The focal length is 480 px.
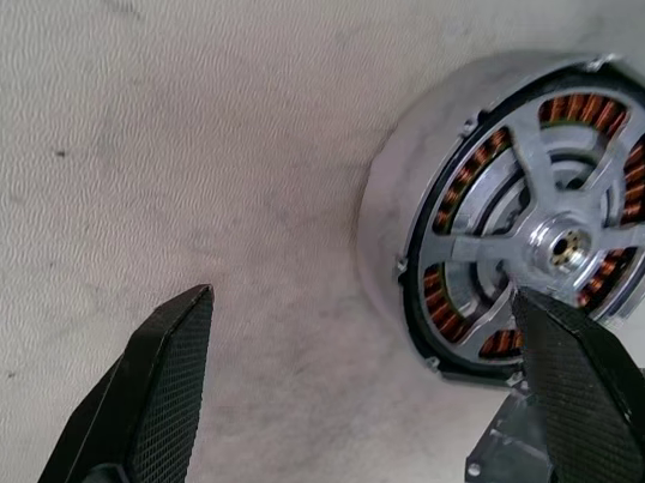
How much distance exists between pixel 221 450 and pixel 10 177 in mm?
108

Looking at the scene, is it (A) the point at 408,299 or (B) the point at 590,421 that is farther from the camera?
(A) the point at 408,299

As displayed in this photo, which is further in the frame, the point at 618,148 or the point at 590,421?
the point at 618,148

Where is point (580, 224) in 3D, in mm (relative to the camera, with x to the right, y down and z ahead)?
(73, -5, 135)

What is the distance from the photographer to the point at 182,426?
80 mm

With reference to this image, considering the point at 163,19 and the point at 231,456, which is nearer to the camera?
the point at 163,19

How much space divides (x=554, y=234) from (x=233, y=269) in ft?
0.296

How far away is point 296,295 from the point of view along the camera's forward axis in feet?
0.478

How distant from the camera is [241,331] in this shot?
144mm

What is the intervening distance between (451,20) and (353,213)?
0.201 feet

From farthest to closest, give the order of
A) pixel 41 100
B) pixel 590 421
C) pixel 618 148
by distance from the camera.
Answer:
1. pixel 618 148
2. pixel 41 100
3. pixel 590 421

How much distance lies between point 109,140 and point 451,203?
0.085 meters

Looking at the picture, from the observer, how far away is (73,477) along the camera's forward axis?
5.8 cm

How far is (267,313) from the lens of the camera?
0.476 ft

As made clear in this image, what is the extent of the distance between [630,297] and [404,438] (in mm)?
99

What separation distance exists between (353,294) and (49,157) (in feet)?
0.308

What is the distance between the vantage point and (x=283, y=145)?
0.126 m

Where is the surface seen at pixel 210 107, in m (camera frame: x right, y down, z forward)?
(-0.027, -0.033, 0.114)

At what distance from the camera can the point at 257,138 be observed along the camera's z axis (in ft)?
0.400

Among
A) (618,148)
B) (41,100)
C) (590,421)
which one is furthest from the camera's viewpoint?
(618,148)

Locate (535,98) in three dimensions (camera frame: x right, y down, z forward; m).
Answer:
(0.053, -0.036, 0.118)

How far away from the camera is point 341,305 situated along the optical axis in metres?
0.154

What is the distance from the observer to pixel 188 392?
0.275ft
